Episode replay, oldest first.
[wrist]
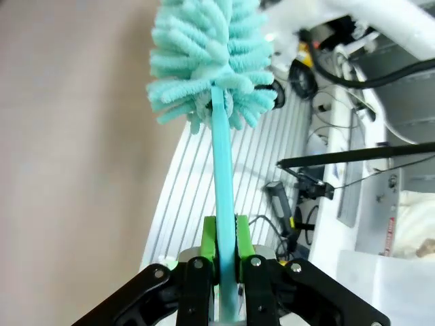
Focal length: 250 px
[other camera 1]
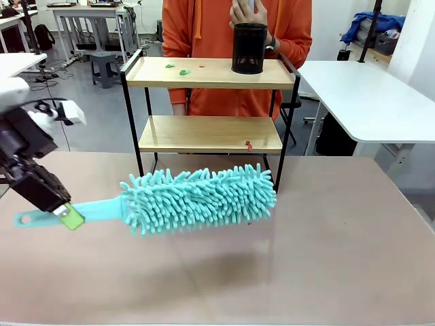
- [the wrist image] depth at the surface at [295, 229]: 72.7 cm
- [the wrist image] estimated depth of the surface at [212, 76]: 13.9 cm
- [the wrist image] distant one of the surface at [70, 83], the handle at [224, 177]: the surface at [70, 83]
